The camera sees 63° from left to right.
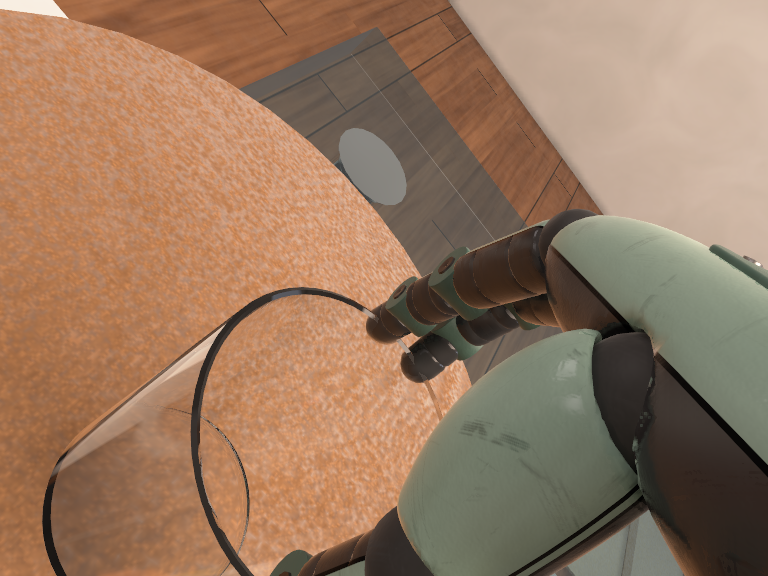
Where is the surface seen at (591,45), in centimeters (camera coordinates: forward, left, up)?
(260.4, -86.1, 100.6)

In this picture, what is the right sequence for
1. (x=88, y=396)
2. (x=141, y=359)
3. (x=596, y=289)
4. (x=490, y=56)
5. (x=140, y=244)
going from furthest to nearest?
1. (x=490, y=56)
2. (x=140, y=244)
3. (x=141, y=359)
4. (x=88, y=396)
5. (x=596, y=289)

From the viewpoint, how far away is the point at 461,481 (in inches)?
3.12

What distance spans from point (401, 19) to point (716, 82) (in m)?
1.269

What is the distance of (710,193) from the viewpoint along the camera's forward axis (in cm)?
270.2

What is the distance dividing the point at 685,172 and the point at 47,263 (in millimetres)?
2867

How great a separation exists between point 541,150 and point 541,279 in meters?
2.799

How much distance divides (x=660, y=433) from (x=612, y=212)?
3069 mm

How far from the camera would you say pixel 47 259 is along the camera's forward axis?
275mm

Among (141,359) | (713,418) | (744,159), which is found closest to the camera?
(713,418)

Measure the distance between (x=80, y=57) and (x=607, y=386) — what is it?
36.6cm

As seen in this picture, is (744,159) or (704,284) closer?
(704,284)

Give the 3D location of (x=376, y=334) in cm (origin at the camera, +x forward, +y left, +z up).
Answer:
(17.9, 0.2, -1.3)

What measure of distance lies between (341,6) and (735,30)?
148.9 centimetres

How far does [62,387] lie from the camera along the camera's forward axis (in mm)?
252

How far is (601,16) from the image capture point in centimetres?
253.4

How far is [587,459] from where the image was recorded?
7.3cm

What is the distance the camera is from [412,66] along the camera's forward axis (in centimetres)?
229.4

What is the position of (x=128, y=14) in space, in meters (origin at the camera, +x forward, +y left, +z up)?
(1.468, 0.598, 0.640)

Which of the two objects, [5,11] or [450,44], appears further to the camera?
[450,44]

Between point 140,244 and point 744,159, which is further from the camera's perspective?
point 744,159

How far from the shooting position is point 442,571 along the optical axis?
3.20 inches

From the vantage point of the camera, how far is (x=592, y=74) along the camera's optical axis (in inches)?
104.72
